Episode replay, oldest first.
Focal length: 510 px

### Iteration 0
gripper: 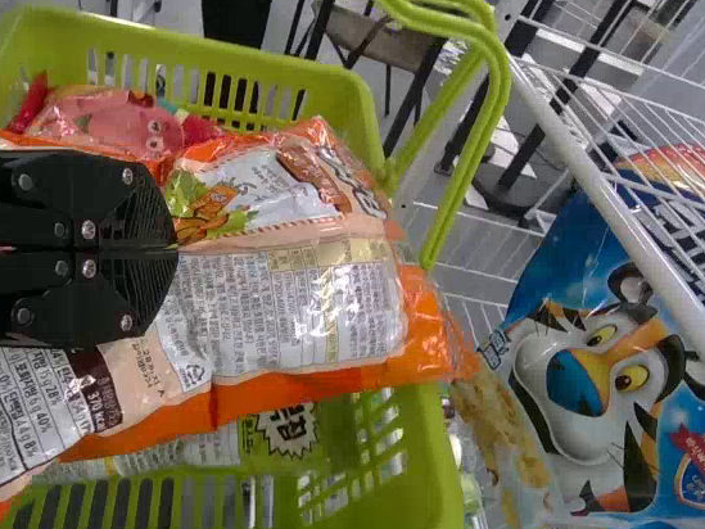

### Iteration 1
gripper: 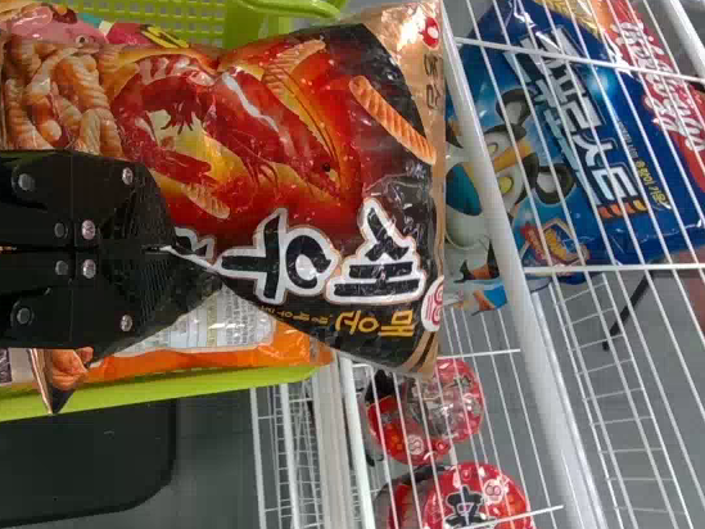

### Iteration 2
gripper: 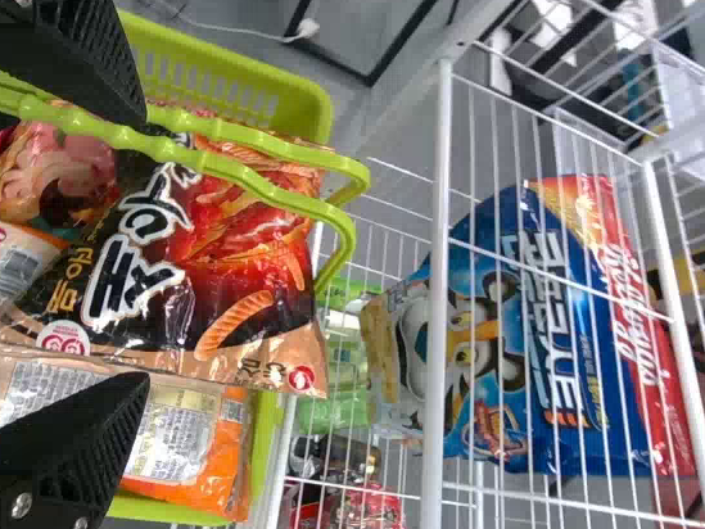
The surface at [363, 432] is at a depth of 82 centimeters.
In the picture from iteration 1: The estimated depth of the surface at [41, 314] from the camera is 12 centimeters.
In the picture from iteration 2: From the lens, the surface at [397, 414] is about 53 centimeters away.
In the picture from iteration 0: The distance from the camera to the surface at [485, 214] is 213 centimeters.
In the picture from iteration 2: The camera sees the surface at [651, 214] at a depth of 50 centimeters.
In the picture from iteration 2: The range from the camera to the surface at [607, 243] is 47 centimeters.
